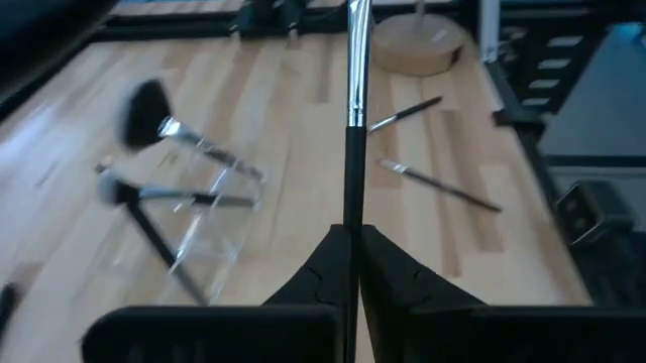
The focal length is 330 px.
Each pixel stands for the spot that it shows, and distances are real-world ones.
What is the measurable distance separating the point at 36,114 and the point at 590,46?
3.100 ft

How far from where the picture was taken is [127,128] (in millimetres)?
269

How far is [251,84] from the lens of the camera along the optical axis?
519 mm

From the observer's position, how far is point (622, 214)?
25.7 centimetres

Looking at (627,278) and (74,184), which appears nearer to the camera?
(627,278)

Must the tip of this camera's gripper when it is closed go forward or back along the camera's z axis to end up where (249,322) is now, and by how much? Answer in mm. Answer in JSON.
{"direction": "back", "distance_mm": 74}

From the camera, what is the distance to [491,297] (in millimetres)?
278

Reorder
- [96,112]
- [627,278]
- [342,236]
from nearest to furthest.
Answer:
[342,236] → [627,278] → [96,112]

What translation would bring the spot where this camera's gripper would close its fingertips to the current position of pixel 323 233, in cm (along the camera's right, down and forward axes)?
(-1.2, 3.0, 22.2)

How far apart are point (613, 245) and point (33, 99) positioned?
78.8 cm

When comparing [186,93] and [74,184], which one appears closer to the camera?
[74,184]

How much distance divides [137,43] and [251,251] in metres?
0.561

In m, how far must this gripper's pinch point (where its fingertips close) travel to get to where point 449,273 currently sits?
0.220

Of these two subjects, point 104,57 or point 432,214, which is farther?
point 104,57

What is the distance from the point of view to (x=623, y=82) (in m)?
1.859

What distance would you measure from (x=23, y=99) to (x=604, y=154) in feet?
6.699

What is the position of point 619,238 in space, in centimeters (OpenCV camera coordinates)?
(23.4, 4.3, 25.7)

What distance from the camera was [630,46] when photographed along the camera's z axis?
2091 millimetres

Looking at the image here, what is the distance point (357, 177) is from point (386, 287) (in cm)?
4.0

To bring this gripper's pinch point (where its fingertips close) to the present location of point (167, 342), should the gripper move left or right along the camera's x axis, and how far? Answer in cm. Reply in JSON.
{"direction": "left", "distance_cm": 2.8}

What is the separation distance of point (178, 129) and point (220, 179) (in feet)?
0.320

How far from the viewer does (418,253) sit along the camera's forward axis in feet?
1.016

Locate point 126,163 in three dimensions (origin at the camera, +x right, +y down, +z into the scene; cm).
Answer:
(-25.6, -2.7, 41.9)

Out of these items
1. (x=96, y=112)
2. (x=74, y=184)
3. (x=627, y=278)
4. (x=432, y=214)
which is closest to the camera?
(x=627, y=278)

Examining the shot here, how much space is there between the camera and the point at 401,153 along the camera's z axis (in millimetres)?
397

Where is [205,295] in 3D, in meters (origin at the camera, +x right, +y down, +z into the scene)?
(-0.109, 0.102, 0.297)

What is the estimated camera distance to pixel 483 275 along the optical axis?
29.1 centimetres
